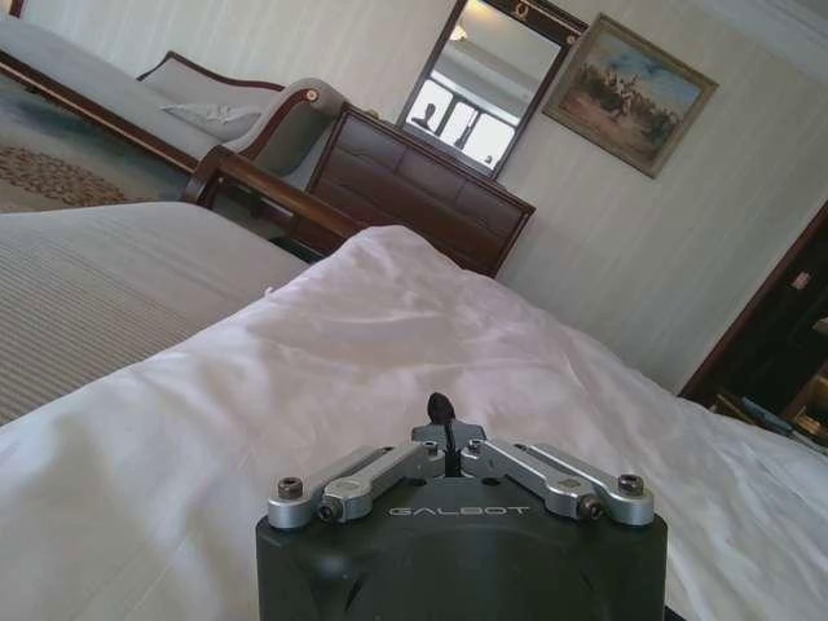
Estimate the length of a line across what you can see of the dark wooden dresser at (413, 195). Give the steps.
True size ≈ 111.5 cm
Opposite edges: (326, 147), (509, 249)
Apparent size = √((509 - 326)² + (249 - 147)²) = 210 px
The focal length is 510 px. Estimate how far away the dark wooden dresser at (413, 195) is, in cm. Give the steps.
Distance from the camera = focal length · true size / apparent size = 510 · 111.5 / 210 = 270.8 cm
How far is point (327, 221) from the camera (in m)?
1.353
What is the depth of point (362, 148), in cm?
267.7
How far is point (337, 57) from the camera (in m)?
2.981
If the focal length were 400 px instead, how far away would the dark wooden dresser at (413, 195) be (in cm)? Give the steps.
Distance from the camera = focal length · true size / apparent size = 400 · 111.5 / 210 = 212.4 cm
